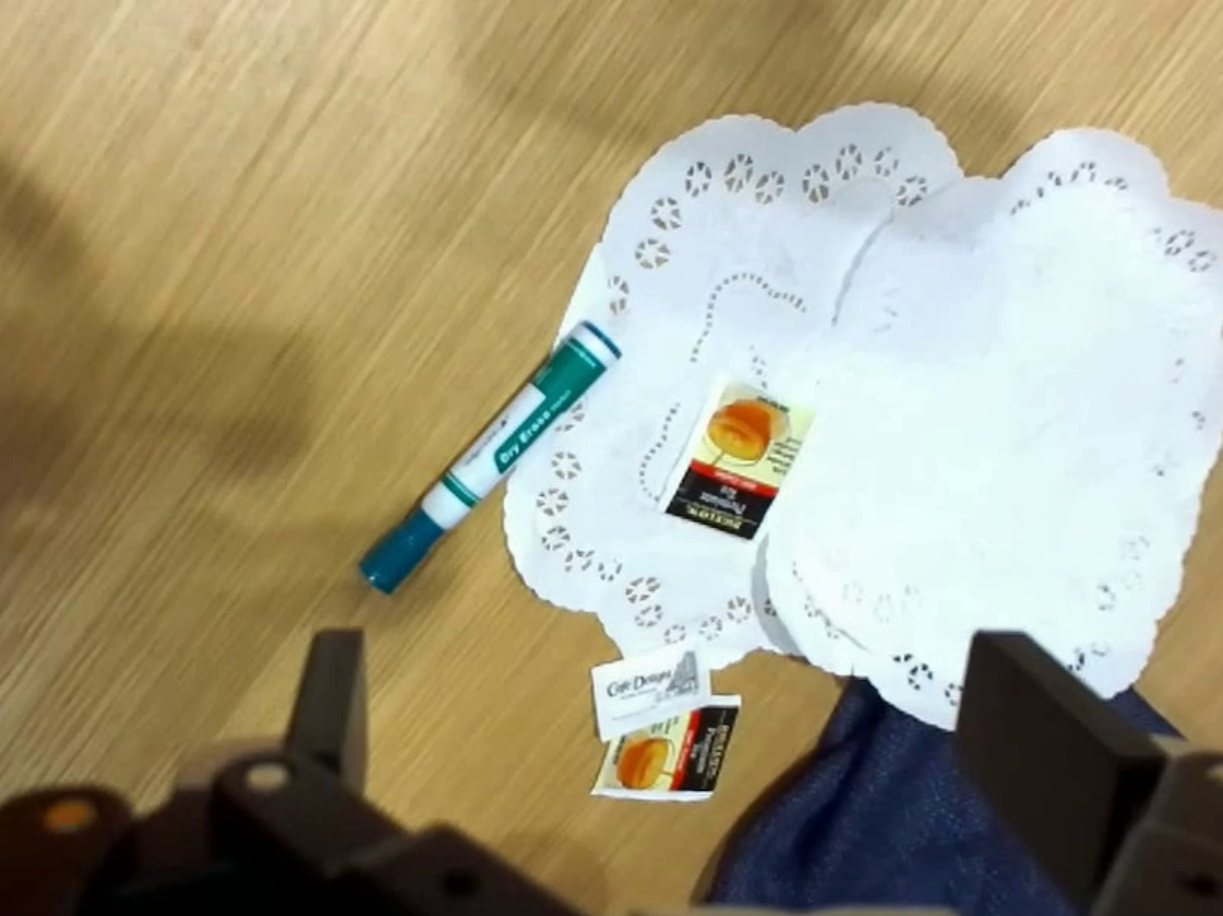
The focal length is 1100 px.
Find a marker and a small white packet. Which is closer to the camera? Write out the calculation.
Marker: pixel (581, 358), depth: about 40.2 cm
Small white packet: pixel (647, 686), depth: about 48.9 cm
Depths: 40.2 < 48.9
Closer: marker
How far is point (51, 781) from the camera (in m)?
0.438
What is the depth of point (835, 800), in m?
0.523
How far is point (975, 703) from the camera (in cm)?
15.6
